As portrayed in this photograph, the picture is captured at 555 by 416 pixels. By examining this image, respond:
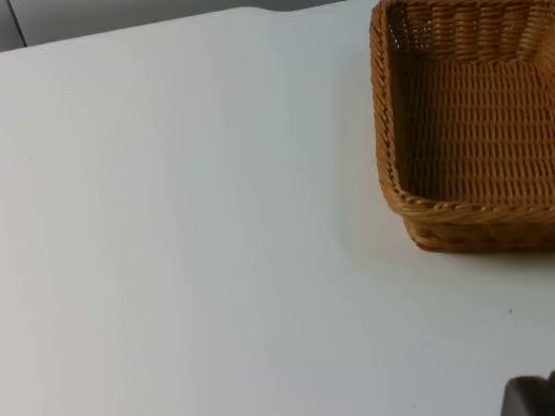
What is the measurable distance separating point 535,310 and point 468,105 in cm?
23.0

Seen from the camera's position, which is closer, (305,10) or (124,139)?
(124,139)

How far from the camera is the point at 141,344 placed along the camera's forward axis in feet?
1.54

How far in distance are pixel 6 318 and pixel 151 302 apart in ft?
0.34

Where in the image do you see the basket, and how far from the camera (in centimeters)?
(493,210), 44.8 centimeters

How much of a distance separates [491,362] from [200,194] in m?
0.28

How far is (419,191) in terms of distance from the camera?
548 mm

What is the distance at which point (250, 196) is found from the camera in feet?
1.86

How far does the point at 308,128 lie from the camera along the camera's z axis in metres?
0.62

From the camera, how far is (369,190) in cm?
56.2

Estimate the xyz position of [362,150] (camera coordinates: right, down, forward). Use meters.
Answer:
(0.077, -0.052, 0.597)

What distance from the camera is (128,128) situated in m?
0.64

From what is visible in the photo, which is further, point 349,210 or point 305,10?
point 305,10

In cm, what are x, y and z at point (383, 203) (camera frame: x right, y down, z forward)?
(9.0, -0.4, 55.0)

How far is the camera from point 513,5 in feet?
2.04

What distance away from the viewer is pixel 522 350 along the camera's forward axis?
0.45 m

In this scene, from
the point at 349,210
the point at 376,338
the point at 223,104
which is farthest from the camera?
the point at 223,104

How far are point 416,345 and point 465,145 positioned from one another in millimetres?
213
